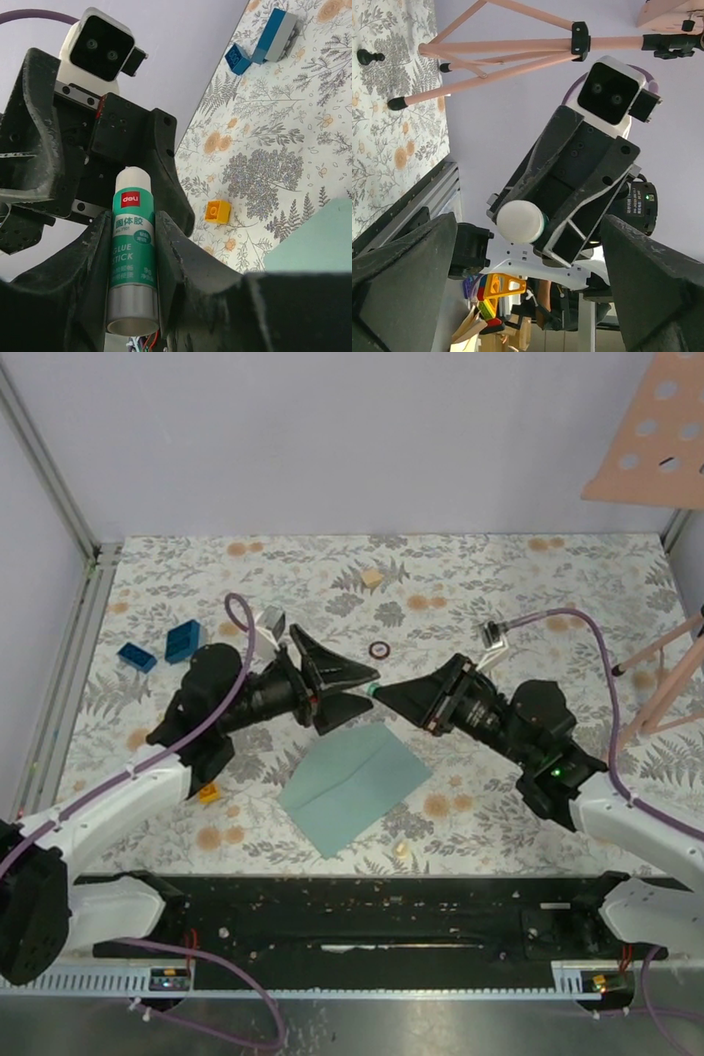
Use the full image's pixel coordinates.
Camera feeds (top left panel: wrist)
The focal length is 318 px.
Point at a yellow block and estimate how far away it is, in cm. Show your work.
Position in the image: (216, 212)
Opposite edges: (206, 209), (231, 214)
Size in the image = sqrt((231 - 206)**2 + (214 - 209)**2) = 25 px
Actual size ~ 3.7 cm
Depth = focal length * actual size / size in the image = 318 * 3.7 / 25 = 47.1 cm
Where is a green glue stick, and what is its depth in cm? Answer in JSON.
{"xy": [133, 241], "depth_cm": 12.6}
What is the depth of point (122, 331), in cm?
11.3
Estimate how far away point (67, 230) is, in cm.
79.9
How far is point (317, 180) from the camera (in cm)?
36.6
